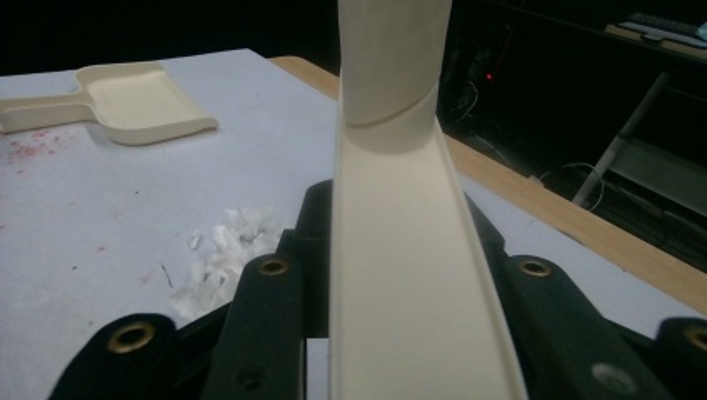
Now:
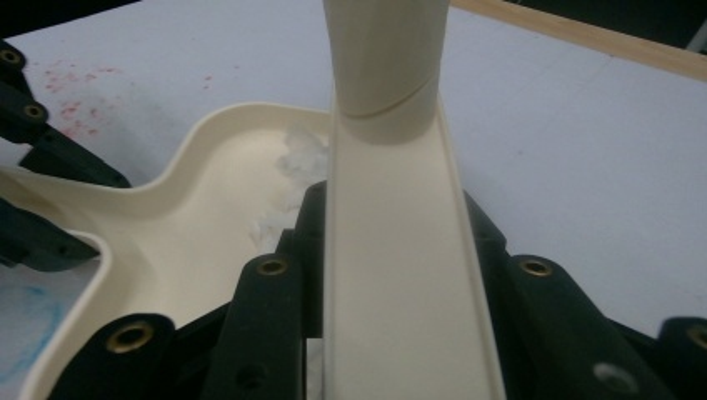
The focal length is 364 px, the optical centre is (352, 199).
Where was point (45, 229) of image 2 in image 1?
moved
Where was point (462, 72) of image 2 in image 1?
[327, 153]
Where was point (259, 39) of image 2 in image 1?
[197, 108]
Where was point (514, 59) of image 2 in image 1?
hidden
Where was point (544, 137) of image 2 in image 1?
hidden
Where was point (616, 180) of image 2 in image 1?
hidden
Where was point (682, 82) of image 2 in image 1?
[469, 183]
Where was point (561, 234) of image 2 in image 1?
hidden
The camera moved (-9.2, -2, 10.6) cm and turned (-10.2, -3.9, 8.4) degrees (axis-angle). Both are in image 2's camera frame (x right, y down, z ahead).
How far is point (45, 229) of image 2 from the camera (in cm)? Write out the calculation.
Match in image 1: it moved, so can't triangulate
Depth by eye ≈ 12.9 cm
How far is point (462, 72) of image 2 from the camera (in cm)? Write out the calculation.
Match in image 1: (327, 153)
Lens distortion: small
Corrected for the turn = (327, 153) rotated by (10.2, 3.9, -8.4) degrees = (340, 88)
Shift in x = 340 - 462 = -122 px
Pixels from centre = 340 - 352 = -12 px
Depth = (focal length × move right - pixels from centre × move ahead) / shift = (364 × (-9.2) - (-12) × 10.6) / (-122) = (-3348.8 - (-127.2)) / (-122) = -3221.6 / (-122) = 26.4 cm
